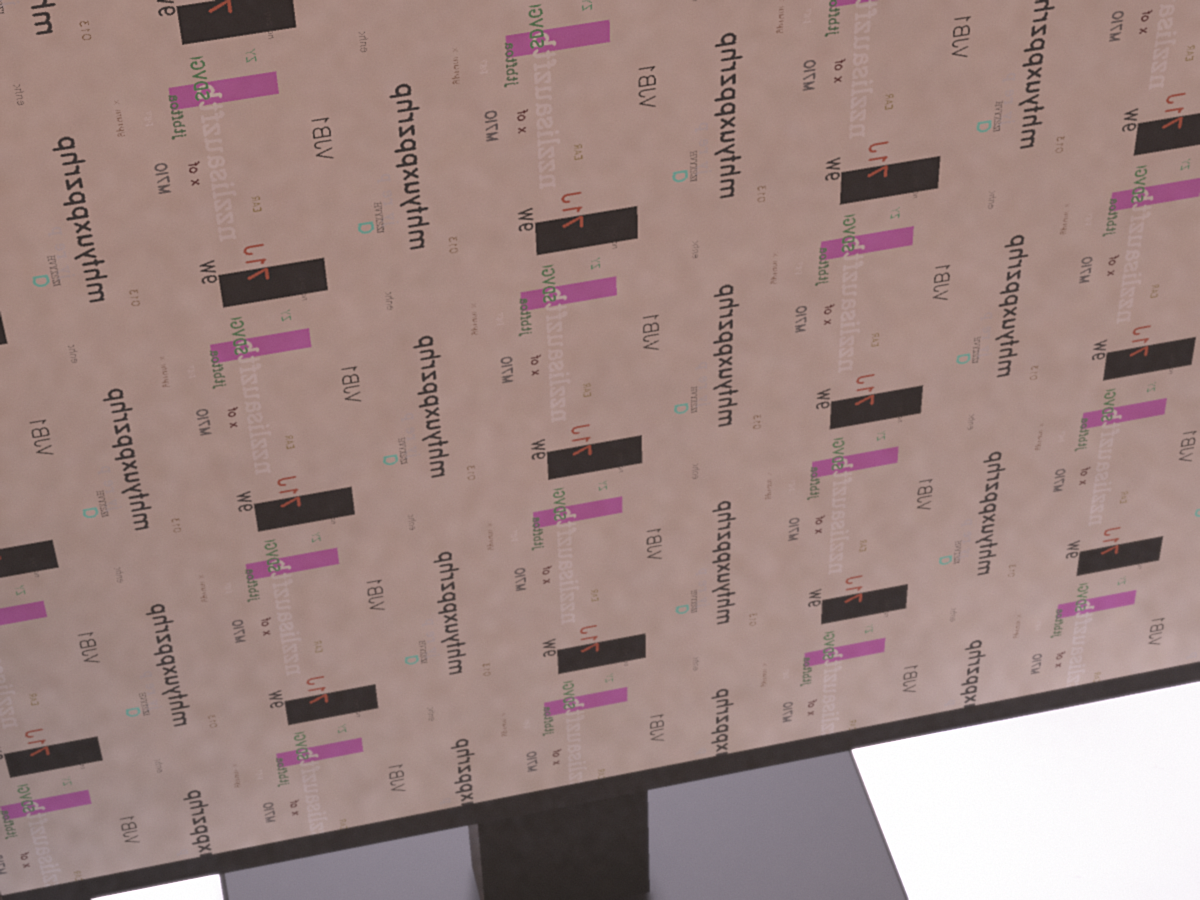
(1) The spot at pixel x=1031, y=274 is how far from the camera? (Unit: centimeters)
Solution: 75.7 cm.
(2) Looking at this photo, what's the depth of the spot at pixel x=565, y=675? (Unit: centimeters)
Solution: 82.6 cm.
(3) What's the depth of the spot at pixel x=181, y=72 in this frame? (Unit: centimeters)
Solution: 65.1 cm.
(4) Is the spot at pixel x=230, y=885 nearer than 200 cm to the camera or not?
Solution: Yes.
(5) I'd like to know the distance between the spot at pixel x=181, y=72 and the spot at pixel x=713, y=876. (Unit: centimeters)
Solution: 38.4 cm.
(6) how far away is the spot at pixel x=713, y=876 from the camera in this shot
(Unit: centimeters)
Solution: 92.8 cm.
